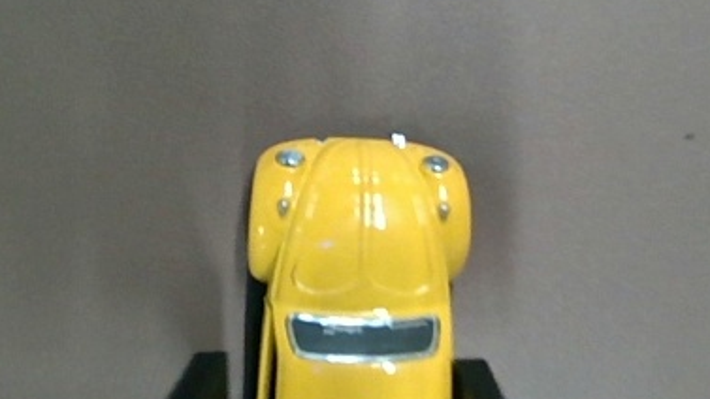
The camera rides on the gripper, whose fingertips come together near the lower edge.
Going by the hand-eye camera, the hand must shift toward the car up.
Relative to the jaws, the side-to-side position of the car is 4 mm right.
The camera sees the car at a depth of 131 mm.
